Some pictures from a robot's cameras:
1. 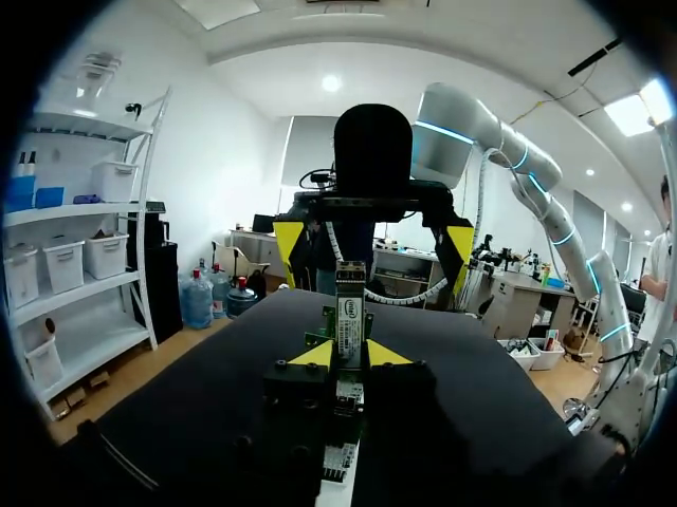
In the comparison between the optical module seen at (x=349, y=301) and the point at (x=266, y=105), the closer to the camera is the optical module seen at (x=349, y=301).
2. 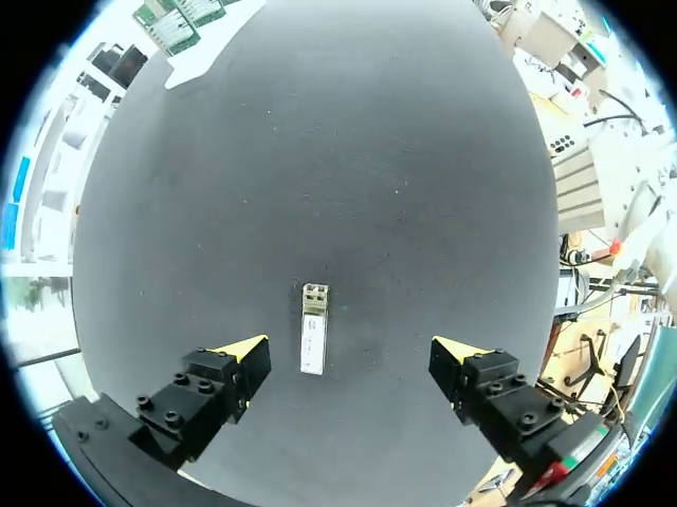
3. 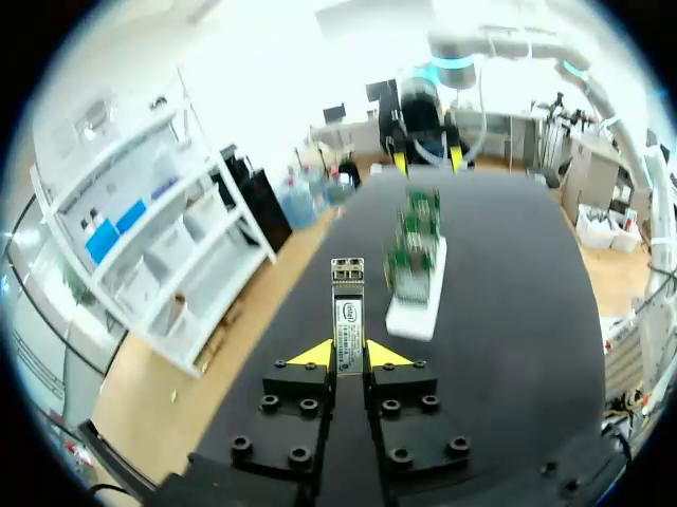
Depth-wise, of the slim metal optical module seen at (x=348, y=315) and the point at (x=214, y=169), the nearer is the slim metal optical module seen at (x=348, y=315).
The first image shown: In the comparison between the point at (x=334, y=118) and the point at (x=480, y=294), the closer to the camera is the point at (x=480, y=294).
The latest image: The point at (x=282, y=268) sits 1.8m from the camera.
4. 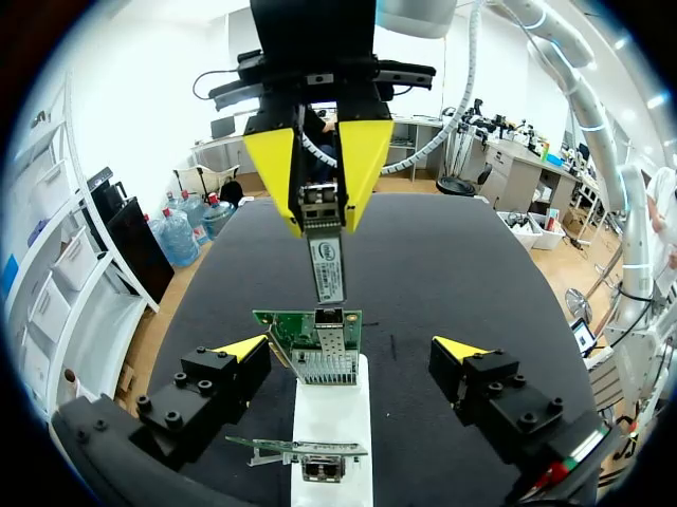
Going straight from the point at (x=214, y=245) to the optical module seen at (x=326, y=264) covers 0.4m.
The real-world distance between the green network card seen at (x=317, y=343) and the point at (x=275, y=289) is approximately 0.2m.
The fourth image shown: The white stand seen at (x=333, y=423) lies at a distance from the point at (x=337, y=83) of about 0.3m.
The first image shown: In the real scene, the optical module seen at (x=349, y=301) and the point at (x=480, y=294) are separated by 2.4m, point to point.
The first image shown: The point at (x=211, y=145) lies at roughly 1.9m from the camera.
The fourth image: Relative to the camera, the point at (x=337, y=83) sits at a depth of 0.1m.
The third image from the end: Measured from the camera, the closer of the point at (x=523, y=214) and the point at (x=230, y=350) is the point at (x=230, y=350).
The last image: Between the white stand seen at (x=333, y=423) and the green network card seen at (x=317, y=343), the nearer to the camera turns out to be the green network card.
